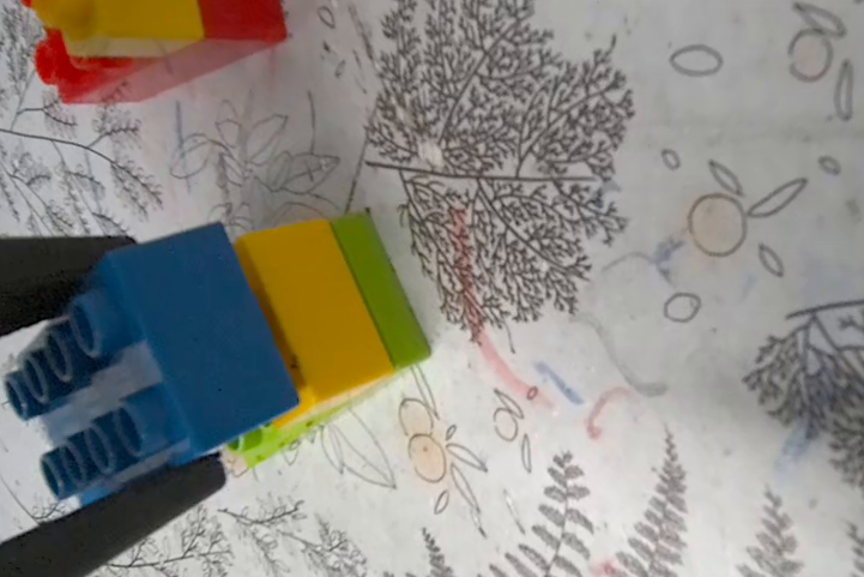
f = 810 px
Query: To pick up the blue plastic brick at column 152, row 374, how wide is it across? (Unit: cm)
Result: 3.1
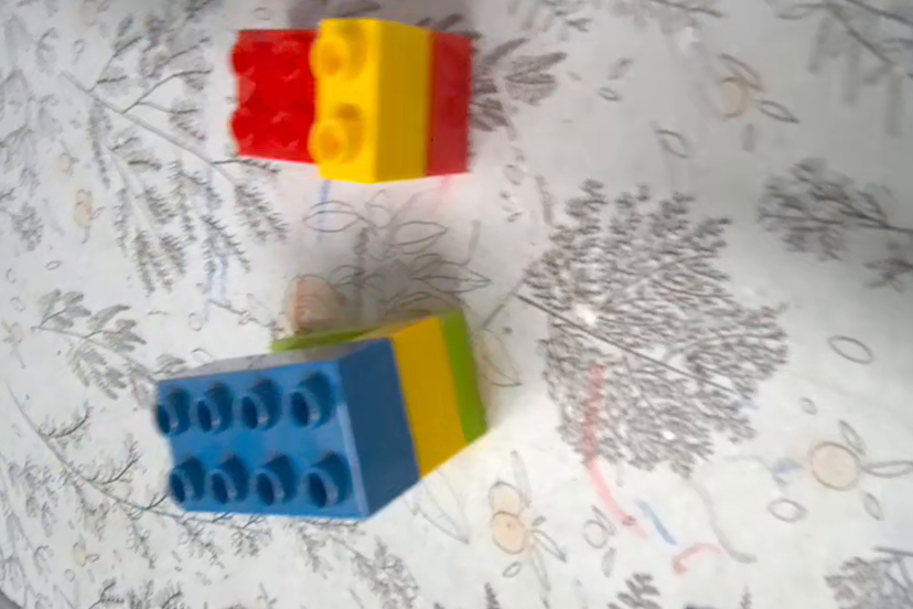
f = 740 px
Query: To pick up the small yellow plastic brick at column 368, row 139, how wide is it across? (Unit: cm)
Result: 2.5
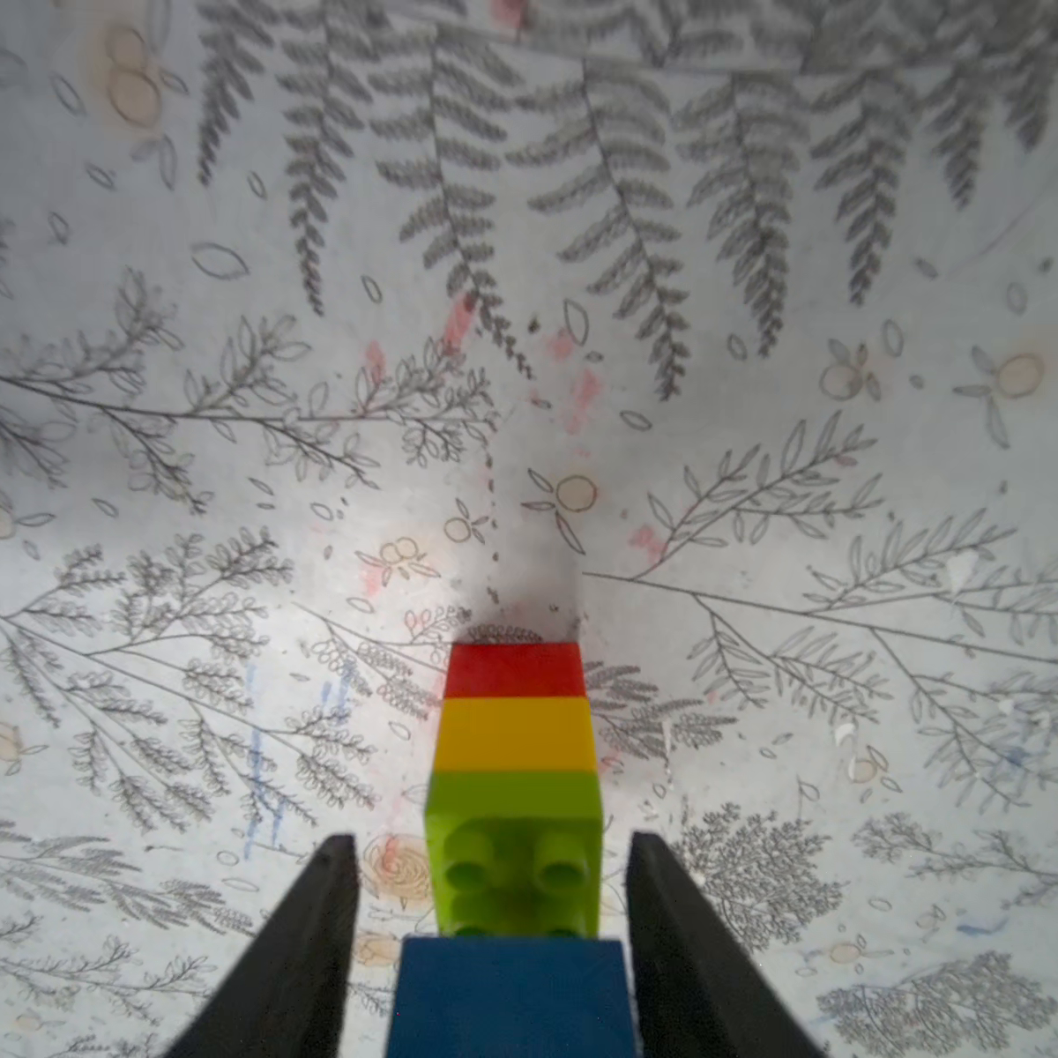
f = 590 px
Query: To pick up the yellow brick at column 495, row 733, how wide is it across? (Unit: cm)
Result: 1.5
